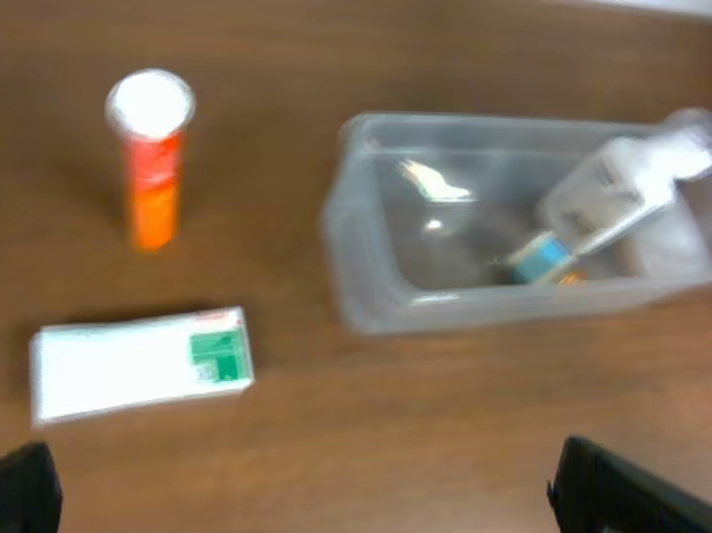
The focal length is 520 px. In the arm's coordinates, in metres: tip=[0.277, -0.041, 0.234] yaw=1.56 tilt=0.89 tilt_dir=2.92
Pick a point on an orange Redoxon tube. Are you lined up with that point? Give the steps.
Orange Redoxon tube: pixel (149, 102)
Where the gripper would land, going straight down: (209, 494)
Error right in the picture ≈ -0.053 m
Error up in the picture ≈ 0.175 m
Picture right, in the arm's axes = (cos(yaw), sin(yaw)) = (cos(1.56), sin(1.56)) = (0.011, 1.000)
Picture up, in the arm's axes = (-sin(yaw), cos(yaw)) = (-1.000, 0.011)
Move = error right × picture right + error up × picture up = -0.053 × (0.011, 1.000) + 0.175 × (-1.000, 0.011) = (-0.176, -0.051) m
New position = tip + move = (0.277, -0.041) + (-0.176, -0.051) = (0.101, -0.092) m
Distance to move = √((-0.176)² + (-0.051)²) = 0.183 m
Lined up (within 0.02 m)? 0.183 ≥ 0.02, so no
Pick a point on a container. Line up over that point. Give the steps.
Container: pixel (421, 250)
Where the gripper would land, going straight down: (209, 494)
Error right in the picture ≈ 0.158 m
Error up in the picture ≈ 0.190 m
Picture right, in the arm's axes = (cos(yaw), sin(yaw)) = (cos(1.56), sin(1.56)) = (0.011, 1.000)
Picture up, in the arm's axes = (-sin(yaw), cos(yaw)) = (-1.000, 0.011)
Move = error right × picture right + error up × picture up = 0.158 × (0.011, 1.000) + 0.190 × (-1.000, 0.011) = (-0.188, 0.160) m
New position = tip + move = (0.277, -0.041) + (-0.188, 0.160) = (0.089, 0.119) m
Distance to move = √((-0.188)² + 0.160²) = 0.247 m
Lined up to begin with (within 0.02 m)? 0.247 ≥ 0.02, so no
